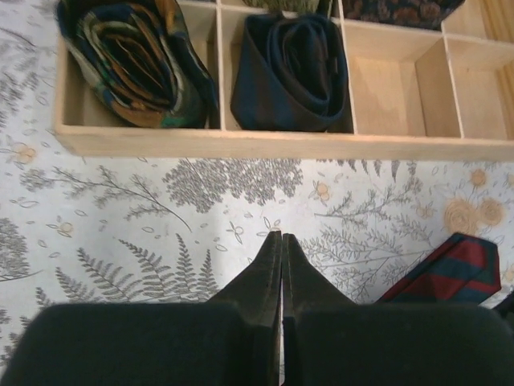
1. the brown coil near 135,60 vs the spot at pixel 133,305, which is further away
the brown coil near 135,60
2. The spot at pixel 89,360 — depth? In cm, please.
3.2cm
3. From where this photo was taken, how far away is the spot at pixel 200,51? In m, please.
0.308m
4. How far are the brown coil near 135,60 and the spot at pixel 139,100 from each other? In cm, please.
3.9cm
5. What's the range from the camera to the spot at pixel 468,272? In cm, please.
31.3cm
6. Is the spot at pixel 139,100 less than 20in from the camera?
yes
